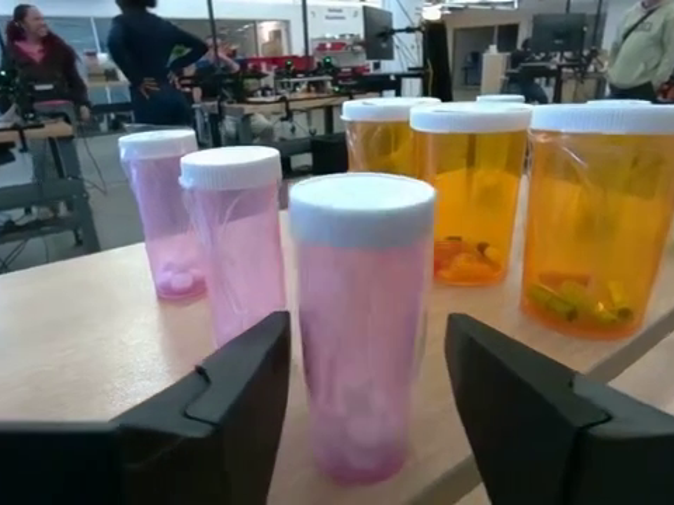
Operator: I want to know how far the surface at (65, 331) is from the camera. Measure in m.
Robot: It's 0.162 metres away.
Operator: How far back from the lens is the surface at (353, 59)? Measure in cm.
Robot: Somewhere near 395.2 centimetres.
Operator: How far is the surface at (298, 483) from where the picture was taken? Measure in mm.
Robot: Its depth is about 97 millimetres.
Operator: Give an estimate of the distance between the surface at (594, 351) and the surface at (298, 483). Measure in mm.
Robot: approx 98 millimetres
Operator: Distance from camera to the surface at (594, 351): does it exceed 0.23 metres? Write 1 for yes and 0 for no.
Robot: 0
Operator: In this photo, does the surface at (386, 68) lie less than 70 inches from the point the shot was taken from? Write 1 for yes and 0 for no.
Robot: 0
